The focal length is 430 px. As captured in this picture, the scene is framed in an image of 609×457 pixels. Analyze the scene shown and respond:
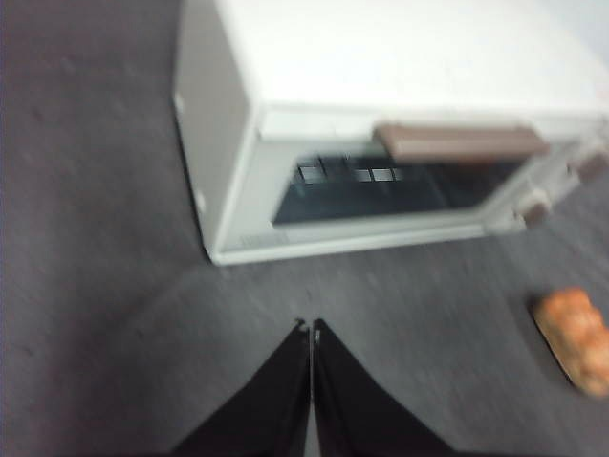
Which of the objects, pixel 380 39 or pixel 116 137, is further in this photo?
pixel 116 137

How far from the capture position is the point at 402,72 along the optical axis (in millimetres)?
278

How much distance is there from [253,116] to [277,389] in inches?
7.08

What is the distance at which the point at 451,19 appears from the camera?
0.348 meters

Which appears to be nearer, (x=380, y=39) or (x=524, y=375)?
(x=380, y=39)

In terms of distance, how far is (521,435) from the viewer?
0.382 metres

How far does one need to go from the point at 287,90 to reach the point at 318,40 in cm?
6.0

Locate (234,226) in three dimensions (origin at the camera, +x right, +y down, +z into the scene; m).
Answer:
(-0.050, -0.002, 0.315)

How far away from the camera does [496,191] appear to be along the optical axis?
0.421 meters

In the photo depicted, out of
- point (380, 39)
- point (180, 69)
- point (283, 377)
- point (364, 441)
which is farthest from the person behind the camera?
point (180, 69)

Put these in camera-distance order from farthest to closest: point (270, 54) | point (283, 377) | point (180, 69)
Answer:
point (180, 69)
point (270, 54)
point (283, 377)

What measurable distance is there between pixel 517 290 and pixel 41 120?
52.6 cm

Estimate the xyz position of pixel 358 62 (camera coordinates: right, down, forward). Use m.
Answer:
(0.034, -0.103, 0.269)

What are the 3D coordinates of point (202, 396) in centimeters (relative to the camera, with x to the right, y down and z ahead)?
(-7.6, 12.4, 32.4)

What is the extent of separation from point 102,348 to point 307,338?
27.0 centimetres

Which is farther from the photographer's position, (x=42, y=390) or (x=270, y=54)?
(x=42, y=390)

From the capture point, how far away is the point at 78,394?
0.301 meters

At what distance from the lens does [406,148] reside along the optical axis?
255mm

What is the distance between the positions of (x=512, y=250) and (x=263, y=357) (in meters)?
0.339

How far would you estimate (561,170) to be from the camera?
0.409 m

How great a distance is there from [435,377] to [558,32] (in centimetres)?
33.9

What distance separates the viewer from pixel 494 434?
1.230 ft

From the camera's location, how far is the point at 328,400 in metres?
0.084
